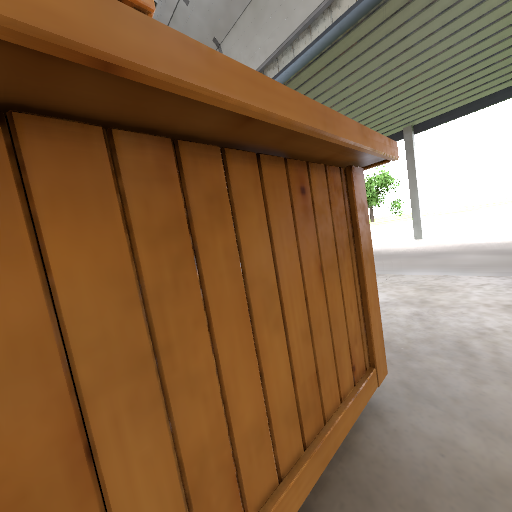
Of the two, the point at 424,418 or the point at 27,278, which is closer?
the point at 27,278

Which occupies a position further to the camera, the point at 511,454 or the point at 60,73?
the point at 511,454

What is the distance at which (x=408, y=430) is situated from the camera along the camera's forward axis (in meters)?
0.612

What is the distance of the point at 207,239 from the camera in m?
0.346

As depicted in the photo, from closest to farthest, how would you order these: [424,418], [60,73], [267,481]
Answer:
[60,73] < [267,481] < [424,418]

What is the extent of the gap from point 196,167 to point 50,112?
0.165 meters

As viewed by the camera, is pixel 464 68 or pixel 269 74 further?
pixel 464 68

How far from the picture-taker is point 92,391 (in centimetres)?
24.3

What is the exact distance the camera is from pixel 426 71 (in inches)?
120.05

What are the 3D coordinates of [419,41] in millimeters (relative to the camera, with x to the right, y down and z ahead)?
(1963, -2575, 2645)

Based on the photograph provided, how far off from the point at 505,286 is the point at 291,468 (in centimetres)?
189.2

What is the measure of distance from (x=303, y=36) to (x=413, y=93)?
7.577 feet

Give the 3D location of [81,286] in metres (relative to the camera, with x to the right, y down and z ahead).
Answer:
(-0.191, 0.033, 0.241)

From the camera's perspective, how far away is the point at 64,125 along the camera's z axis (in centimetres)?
23.8

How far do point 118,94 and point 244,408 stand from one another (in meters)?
0.470

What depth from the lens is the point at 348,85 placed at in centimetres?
329.1

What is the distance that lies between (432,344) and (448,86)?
14.134 feet

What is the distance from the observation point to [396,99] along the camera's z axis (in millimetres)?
3585

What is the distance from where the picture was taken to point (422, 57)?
2862 mm

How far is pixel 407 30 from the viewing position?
2.528 m

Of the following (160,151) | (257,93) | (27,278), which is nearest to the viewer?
(27,278)

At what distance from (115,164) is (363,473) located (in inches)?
31.74

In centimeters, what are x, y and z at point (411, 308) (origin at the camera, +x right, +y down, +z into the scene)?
(96.6, 32.6, 136.9)
